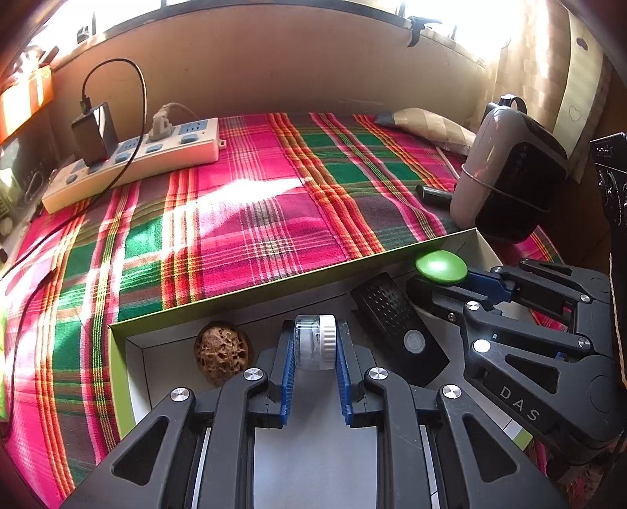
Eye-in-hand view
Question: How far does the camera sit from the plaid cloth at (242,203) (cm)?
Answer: 18.0cm

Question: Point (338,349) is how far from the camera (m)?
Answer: 0.097m

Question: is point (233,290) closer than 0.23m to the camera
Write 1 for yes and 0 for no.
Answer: 1

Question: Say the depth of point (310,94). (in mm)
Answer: 351mm

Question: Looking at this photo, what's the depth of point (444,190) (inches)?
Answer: 8.8in

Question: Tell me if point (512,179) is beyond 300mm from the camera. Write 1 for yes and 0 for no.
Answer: 0

